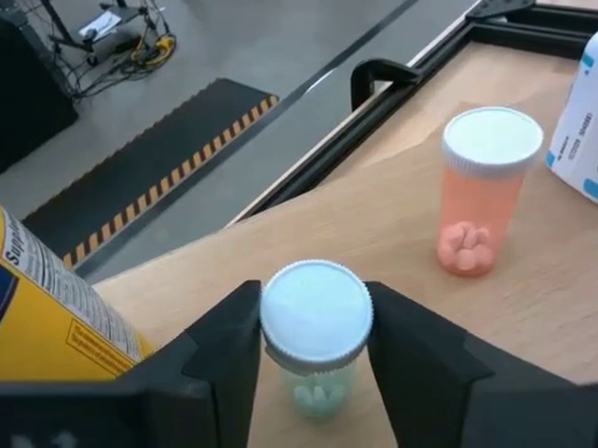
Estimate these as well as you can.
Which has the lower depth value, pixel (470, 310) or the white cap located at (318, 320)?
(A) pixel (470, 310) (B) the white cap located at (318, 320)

B

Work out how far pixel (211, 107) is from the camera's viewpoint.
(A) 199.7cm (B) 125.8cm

A

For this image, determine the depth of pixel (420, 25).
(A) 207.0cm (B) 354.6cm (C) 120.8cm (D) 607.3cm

A

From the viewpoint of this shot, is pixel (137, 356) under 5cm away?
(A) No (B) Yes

A

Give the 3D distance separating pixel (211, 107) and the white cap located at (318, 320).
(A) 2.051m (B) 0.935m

A

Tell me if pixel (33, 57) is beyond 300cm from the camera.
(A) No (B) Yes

A

